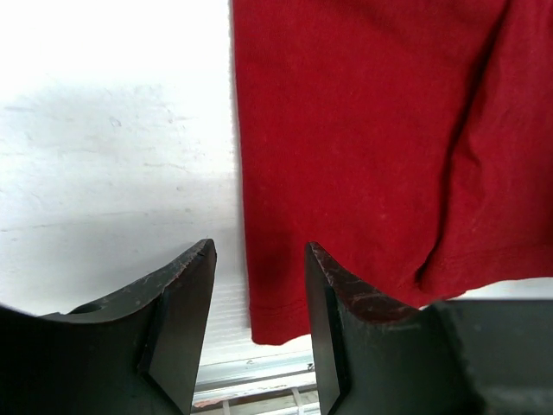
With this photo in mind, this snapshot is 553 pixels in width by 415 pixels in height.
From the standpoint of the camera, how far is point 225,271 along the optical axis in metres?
0.170

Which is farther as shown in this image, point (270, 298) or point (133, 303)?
point (270, 298)

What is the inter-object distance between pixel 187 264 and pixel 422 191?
0.128 meters

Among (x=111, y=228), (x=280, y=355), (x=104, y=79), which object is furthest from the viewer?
(x=280, y=355)

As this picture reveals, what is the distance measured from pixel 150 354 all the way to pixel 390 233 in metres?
0.140

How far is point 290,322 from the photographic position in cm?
18.6

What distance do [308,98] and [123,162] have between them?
8.3 cm

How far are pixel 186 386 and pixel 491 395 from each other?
96 mm

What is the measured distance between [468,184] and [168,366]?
0.533 feet

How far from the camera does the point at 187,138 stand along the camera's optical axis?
0.142 metres

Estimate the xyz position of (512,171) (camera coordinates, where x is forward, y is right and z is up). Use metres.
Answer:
(0.182, 0.132, 0.021)

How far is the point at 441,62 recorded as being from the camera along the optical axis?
0.501 ft

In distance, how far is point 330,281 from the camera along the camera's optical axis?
95mm

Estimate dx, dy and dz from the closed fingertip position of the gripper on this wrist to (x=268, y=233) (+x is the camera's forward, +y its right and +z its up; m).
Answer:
(0.015, 0.005, 0.006)

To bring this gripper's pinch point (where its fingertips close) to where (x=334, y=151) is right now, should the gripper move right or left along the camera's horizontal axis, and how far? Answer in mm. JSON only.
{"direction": "right", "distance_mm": 36}

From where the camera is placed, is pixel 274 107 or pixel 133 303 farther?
pixel 274 107

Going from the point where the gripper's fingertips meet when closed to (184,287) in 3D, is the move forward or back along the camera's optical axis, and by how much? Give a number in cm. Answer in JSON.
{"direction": "back", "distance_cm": 4.7}

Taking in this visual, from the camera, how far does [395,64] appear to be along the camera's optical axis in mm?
149

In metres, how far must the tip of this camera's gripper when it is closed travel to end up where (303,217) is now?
0.031

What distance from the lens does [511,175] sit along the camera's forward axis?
7.19 inches

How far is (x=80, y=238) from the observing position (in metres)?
0.147

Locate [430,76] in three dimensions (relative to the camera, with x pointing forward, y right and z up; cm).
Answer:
(15.5, 7.4, 6.2)

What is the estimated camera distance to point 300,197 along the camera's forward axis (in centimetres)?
16.2

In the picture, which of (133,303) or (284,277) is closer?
(133,303)

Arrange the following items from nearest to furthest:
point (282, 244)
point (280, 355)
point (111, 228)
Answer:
point (111, 228) → point (282, 244) → point (280, 355)

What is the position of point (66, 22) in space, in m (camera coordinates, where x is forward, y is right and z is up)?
(0.117, -0.071, 0.066)

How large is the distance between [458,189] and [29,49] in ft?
0.637
